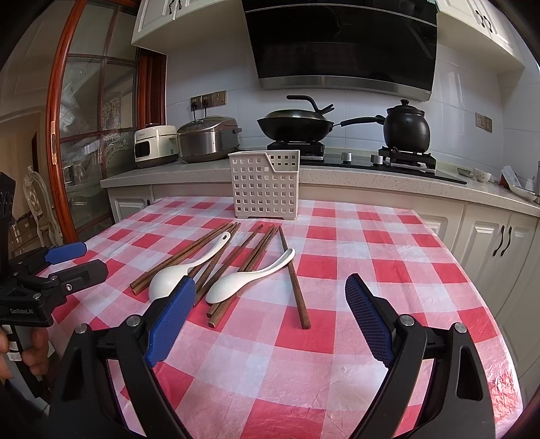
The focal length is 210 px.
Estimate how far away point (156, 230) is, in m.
0.429
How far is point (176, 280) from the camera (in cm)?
22.7
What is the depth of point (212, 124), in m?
0.797
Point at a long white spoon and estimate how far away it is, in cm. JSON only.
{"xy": [229, 284], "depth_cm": 23.1}
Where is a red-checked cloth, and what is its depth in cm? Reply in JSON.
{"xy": [257, 375], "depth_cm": 14.3}
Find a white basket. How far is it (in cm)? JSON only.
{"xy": [265, 177], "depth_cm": 43.1}
